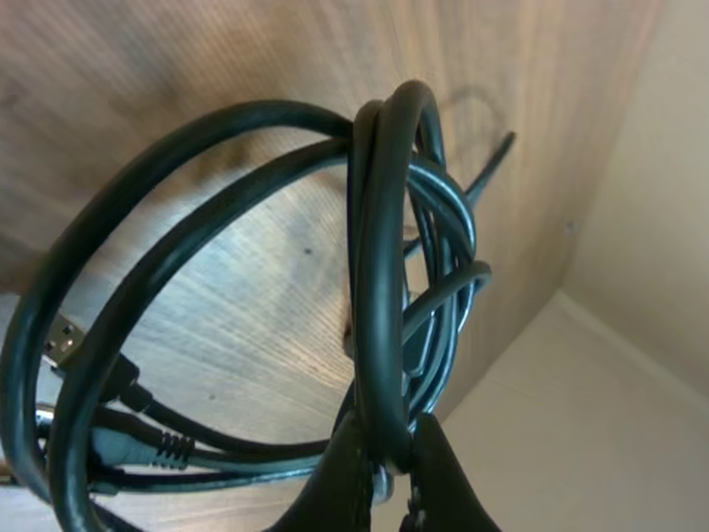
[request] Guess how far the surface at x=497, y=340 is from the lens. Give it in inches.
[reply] 29.8 in.
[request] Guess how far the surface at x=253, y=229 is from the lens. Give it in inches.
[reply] 7.5 in.
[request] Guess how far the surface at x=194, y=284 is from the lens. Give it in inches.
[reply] 7.3 in.
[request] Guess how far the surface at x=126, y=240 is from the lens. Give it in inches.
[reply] 6.0 in.
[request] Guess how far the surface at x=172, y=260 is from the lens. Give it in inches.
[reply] 4.2 in.
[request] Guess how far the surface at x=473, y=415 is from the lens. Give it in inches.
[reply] 34.9 in.
